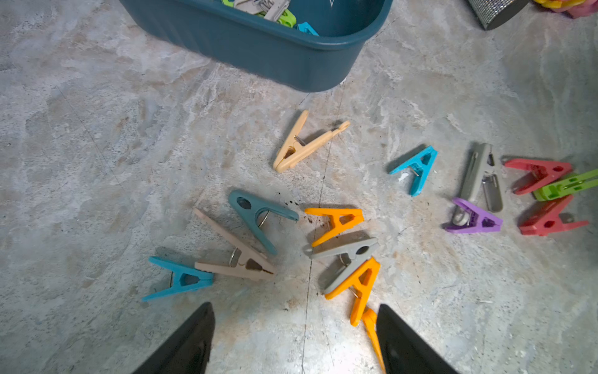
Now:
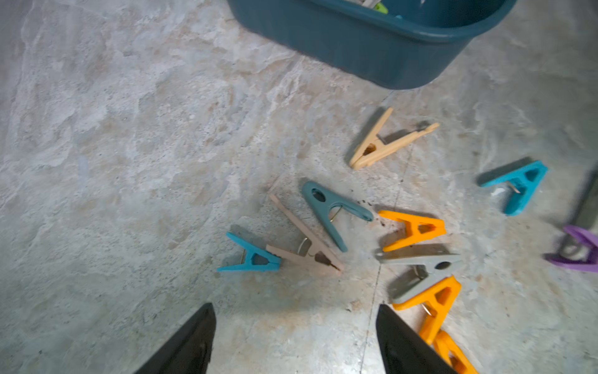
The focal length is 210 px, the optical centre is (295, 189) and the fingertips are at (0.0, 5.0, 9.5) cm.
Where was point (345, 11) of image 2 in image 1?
[248, 24]
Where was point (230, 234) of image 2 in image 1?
[155, 259]
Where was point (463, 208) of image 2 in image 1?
[378, 195]
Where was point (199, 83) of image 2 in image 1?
[104, 97]
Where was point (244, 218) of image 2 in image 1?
[169, 238]
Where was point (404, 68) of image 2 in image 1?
[312, 73]
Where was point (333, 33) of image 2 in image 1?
[238, 42]
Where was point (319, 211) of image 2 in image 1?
[246, 219]
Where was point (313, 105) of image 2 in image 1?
[233, 113]
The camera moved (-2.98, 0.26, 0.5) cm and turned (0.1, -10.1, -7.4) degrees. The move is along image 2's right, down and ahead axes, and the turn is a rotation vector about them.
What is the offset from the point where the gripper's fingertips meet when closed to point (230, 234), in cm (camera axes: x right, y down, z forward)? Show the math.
Match in image 1: (155, 259)
Lens distortion: small
With the camera's turn undone = (155, 259) rotated by (-0.1, 10.1, 7.4) degrees = (196, 238)
Shift in x = 196 - 230 = -34 px
Pixels from centre = 196 - 295 = -99 px
Depth = (focal length * move right - pixels from centre * move ahead) / shift = (210 * (-2.98) - (-99) * 0.5) / (-34) = (-625.8 - (-49.5)) / (-34) = -576.3 / (-34) = 16.9 cm
Right of the camera: about -5.2 cm
Down from the camera: about 3.4 cm
Offset = (right, down, depth) - fingertips = (-5.2, 3.4, 16.9) - (0.0, 5.0, 9.5) = (-5.2, -1.6, 7.4) cm
Between the fingers? no
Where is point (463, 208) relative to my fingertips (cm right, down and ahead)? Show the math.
Match in image 1: (378, 195)
Lens distortion: small
With the camera's turn undone = (378, 195) rotated by (-0.1, 10.1, 7.4) degrees = (423, 210)
Shift in x = 423 - 463 = -40 px
Pixels from centre = 423 - 295 = 128 px
Depth = (focal length * move right - pixels from centre * move ahead) / shift = (210 * (-2.98) - 128 * 0.5) / (-40) = (-625.8 - 64) / (-40) = -689.8 / (-40) = 17.2 cm
Right of the camera: about 13.9 cm
Down from the camera: about 1.4 cm
Offset = (right, down, depth) - fingertips = (13.9, 1.4, 17.2) - (0.0, 5.0, 9.5) = (13.9, -3.6, 7.7) cm
Between the fingers? no
